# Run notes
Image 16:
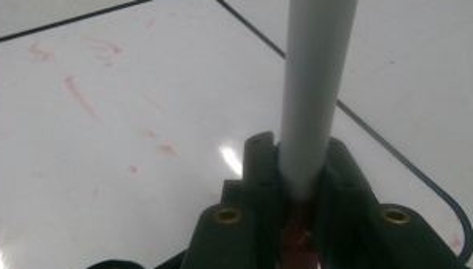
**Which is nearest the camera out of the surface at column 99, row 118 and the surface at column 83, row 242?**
The surface at column 83, row 242 is closer to the camera.

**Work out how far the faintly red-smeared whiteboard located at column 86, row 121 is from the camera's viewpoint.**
Estimated at 14.9 cm.

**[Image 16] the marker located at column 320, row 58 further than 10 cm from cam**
No.

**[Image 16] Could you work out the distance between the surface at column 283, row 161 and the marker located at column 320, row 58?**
approx 2.9 cm

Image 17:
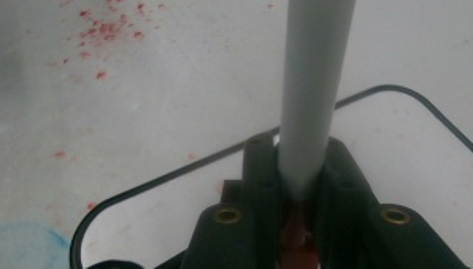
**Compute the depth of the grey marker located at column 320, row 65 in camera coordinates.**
About 6.9 cm from the camera.

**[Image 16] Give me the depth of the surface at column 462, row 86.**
18.4 cm, roughly.

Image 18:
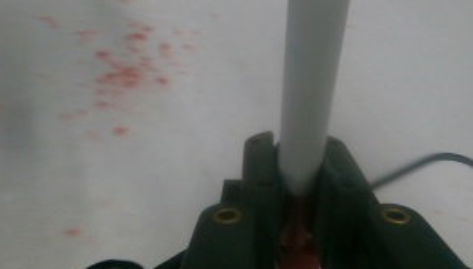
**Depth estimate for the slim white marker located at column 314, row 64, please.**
Estimated at 6.9 cm.

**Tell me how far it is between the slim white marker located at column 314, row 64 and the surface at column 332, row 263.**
It comes to 4.4 cm.

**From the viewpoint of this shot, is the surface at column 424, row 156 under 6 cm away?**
No.

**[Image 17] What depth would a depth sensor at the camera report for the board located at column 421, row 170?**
The depth is 13.5 cm.

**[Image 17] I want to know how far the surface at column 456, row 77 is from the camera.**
Roughly 17.0 cm.

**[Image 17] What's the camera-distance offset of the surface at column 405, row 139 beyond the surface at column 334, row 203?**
The surface at column 405, row 139 is 6.9 cm farther back.

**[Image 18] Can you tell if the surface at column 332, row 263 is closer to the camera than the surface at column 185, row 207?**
Yes.

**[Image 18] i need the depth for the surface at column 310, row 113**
7.6 cm.

